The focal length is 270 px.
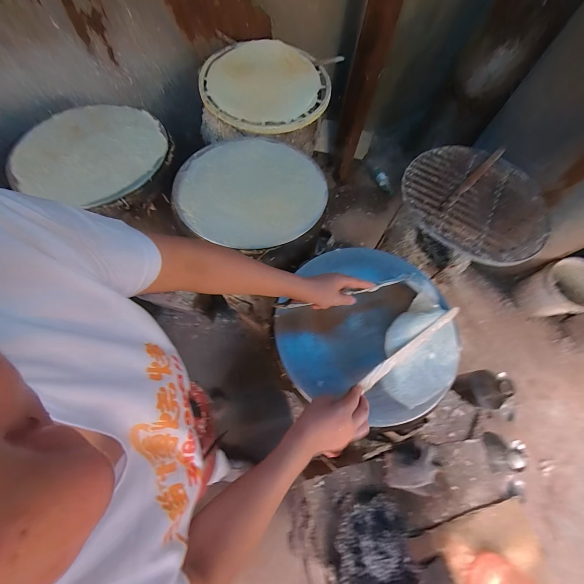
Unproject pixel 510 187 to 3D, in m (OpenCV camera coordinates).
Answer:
(0.591, -0.282, 0.727)

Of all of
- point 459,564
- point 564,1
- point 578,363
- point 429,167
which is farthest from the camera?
point 578,363

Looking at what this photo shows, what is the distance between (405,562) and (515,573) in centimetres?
17.5

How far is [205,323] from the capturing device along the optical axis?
139.3cm

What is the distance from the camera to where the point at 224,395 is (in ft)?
4.131

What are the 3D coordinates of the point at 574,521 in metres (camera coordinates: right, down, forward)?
(1.243, 1.010, 1.187)

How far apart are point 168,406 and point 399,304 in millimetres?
481

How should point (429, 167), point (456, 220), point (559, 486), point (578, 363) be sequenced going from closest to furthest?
point (456, 220), point (429, 167), point (559, 486), point (578, 363)

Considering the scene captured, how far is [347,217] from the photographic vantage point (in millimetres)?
1756

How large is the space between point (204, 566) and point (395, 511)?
0.383 m

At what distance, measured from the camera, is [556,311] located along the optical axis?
4.653ft

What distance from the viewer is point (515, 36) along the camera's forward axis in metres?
1.197

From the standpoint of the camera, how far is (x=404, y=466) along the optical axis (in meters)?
0.533

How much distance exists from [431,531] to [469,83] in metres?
1.911

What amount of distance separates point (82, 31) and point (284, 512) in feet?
6.534

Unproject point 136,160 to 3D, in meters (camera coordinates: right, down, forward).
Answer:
(-0.410, -0.345, 0.710)

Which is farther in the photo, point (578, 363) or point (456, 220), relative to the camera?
point (578, 363)

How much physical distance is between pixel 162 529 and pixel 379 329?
0.452 meters

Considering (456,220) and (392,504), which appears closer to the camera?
(392,504)

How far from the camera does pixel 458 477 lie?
556 mm

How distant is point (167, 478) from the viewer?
0.271 meters

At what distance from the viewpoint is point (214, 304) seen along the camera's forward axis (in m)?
1.341

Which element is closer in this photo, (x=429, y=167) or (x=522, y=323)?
(x=429, y=167)
